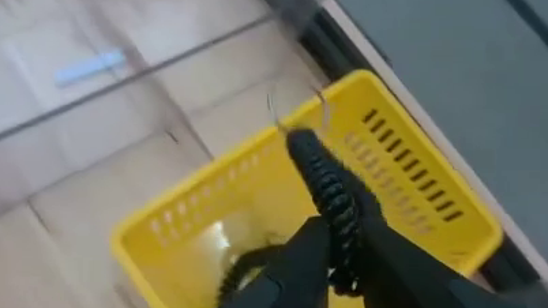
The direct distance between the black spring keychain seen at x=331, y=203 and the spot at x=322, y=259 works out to 31 mm.
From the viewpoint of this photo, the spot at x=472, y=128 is 1327 mm away.
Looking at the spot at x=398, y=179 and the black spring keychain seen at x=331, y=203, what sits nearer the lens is the black spring keychain seen at x=331, y=203.
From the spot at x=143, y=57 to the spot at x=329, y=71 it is 115 mm.
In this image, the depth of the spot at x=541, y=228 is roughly 1248 mm.
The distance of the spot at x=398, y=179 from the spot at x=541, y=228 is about 1249 mm.
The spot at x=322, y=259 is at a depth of 79 mm.
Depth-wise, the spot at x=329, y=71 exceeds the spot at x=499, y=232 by 75 mm.
